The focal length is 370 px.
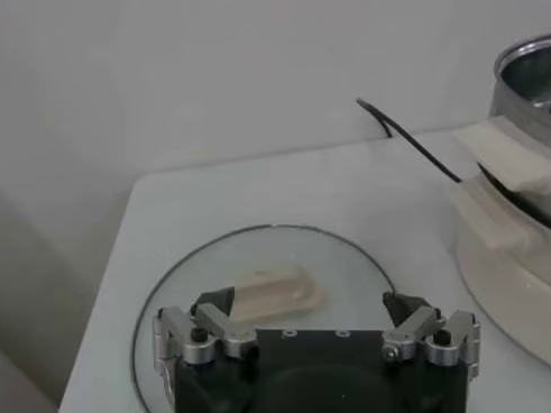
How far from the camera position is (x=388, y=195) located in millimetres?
522

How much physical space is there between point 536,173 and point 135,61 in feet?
1.646

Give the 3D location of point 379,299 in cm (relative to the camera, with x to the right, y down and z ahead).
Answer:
(10.9, 9.6, 37.9)

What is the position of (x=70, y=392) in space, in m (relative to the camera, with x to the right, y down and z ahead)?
(-0.186, 0.169, 0.338)

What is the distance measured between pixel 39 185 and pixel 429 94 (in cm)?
66.0

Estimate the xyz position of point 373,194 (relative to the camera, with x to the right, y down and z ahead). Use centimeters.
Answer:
(14.1, -1.7, 52.8)

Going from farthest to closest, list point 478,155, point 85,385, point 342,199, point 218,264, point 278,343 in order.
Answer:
point 342,199 → point 218,264 → point 85,385 → point 478,155 → point 278,343

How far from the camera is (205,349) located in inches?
5.72

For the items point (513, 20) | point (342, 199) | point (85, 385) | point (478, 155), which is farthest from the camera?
point (513, 20)

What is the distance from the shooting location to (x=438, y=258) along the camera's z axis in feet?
1.372

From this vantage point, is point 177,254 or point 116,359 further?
point 177,254

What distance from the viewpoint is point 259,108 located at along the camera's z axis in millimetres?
592

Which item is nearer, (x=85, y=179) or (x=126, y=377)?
(x=126, y=377)

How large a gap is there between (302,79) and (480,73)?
12.24 inches

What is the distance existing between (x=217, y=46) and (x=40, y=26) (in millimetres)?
221

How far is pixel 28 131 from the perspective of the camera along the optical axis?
554mm

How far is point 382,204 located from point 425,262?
0.117 m

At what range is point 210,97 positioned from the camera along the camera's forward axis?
1.871 feet

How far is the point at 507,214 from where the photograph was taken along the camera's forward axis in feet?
0.917

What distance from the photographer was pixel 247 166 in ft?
2.040

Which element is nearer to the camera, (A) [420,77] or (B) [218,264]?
(B) [218,264]

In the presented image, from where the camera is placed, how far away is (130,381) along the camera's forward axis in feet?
1.113

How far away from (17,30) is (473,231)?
575 millimetres
